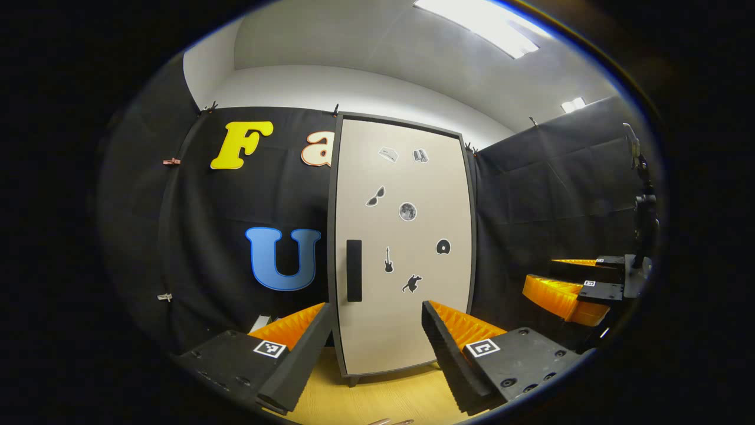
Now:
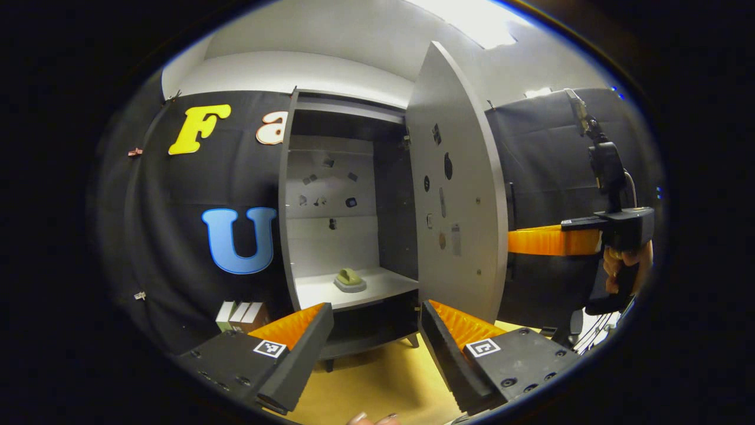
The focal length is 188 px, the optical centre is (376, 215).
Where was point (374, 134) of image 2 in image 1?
hidden
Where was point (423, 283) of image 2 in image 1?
hidden
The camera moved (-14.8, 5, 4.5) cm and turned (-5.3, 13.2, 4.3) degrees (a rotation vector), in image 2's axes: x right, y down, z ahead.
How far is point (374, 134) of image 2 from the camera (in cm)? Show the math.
Same point in image 1: hidden, so can't triangulate
Depth by eye ~ 67.2 cm
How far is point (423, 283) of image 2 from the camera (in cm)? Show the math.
Same point in image 1: hidden, so can't triangulate
Depth by eye ~ 48.5 cm
